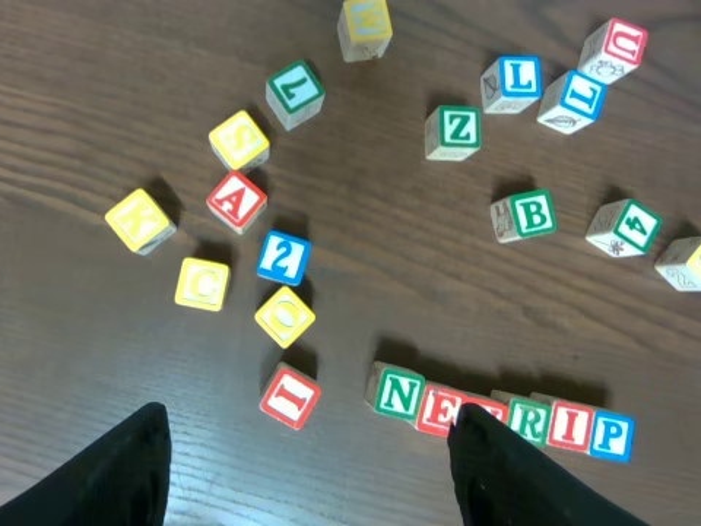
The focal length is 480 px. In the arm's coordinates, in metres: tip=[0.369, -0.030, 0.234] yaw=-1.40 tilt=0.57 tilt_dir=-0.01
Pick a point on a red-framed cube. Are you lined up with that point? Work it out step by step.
Red-framed cube: pixel (237, 202)
Spot straight below the gripper: (265, 346)
Gap right in the picture ≈ -0.021 m
Gap up in the picture ≈ 0.095 m
Picture right, in the arm's axes = (cos(yaw), sin(yaw)) = (cos(-1.40), sin(-1.40)) = (0.170, -0.985)
Picture up, in the arm's axes = (-sin(yaw), cos(yaw)) = (0.985, 0.170)
Move = gap right × picture right + gap up × picture up = -0.021 × (0.170, -0.985) + 0.095 × (0.985, 0.170) = (0.090, 0.037) m
Target = tip + move = (0.369, -0.030) + (0.090, 0.037) = (0.459, 0.007) m
Distance to move = √(0.090² + 0.037²) = 0.097 m
Lined up (within 0.02 m)? 0.097 ≥ 0.02, so no
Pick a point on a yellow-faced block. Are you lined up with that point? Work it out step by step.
Yellow-faced block: pixel (285, 316)
Spot straight below the gripper: (265, 346)
Gap right in the picture ≈ 0.011 m
Gap up in the picture ≈ 0.021 m
Picture right, in the arm's axes = (cos(yaw), sin(yaw)) = (cos(-1.40), sin(-1.40)) = (0.170, -0.985)
Picture up, in the arm's axes = (-sin(yaw), cos(yaw)) = (0.985, 0.170)
Move = gap right × picture right + gap up × picture up = 0.011 × (0.170, -0.985) + 0.021 × (0.985, 0.170) = (0.023, -0.007) m
Target = tip + move = (0.369, -0.030) + (0.023, -0.007) = (0.392, -0.037) m
Distance to move = √(0.023² + (-0.007)²) = 0.024 m
Lined up (within 0.02 m)? 0.024 ≥ 0.02, so no
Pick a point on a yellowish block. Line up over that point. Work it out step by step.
Yellowish block: pixel (240, 143)
Spot straight below the gripper: (265, 346)
Gap right in the picture ≈ -0.020 m
Gap up in the picture ≈ 0.134 m
Picture right, in the arm's axes = (cos(yaw), sin(yaw)) = (cos(-1.40), sin(-1.40)) = (0.170, -0.985)
Picture up, in the arm's axes = (-sin(yaw), cos(yaw)) = (0.985, 0.170)
Move = gap right × picture right + gap up × picture up = -0.020 × (0.170, -0.985) + 0.134 × (0.985, 0.170) = (0.129, 0.042) m
Target = tip + move = (0.369, -0.030) + (0.129, 0.042) = (0.498, 0.012) m
Distance to move = √(0.129² + 0.042²) = 0.136 m
Lined up to begin with (within 0.02 m)? 0.136 ≥ 0.02, so no
